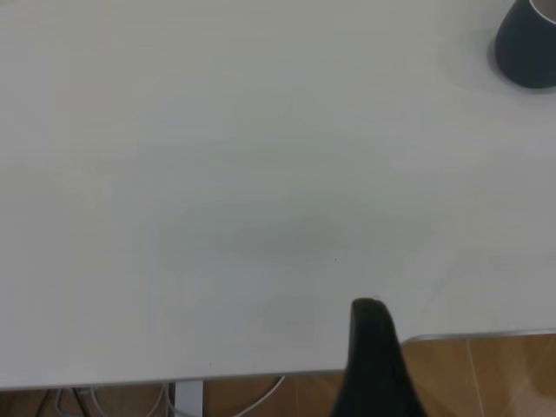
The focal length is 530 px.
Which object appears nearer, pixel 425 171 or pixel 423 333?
pixel 423 333

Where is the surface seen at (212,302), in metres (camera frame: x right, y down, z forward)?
(-0.063, 0.077, 0.466)

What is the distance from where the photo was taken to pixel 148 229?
496mm

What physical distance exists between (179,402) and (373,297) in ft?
2.754

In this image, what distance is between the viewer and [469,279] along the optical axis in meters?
0.474

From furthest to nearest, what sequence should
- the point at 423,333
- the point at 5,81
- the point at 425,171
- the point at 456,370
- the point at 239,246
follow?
1. the point at 456,370
2. the point at 5,81
3. the point at 425,171
4. the point at 239,246
5. the point at 423,333

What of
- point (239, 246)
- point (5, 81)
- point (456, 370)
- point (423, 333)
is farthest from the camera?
point (456, 370)

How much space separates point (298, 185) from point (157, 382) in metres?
0.218

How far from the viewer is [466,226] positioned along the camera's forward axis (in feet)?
1.627

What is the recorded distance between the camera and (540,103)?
0.555 meters

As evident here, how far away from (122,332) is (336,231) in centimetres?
20.9

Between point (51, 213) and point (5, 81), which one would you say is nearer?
point (51, 213)

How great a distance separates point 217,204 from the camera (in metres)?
0.507

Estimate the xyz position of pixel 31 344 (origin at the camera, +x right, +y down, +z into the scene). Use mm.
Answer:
(-212, 109, 452)

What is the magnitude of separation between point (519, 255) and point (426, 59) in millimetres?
235

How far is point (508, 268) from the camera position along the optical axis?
1.570 ft

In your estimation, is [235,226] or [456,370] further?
[456,370]

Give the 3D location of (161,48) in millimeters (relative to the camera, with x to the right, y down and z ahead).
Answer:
(-135, -184, 590)

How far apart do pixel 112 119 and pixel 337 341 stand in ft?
1.633

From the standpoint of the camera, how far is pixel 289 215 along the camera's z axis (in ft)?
1.647

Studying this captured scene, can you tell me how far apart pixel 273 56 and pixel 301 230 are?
0.689 ft

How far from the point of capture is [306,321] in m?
0.459

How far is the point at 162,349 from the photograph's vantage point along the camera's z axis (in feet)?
1.474
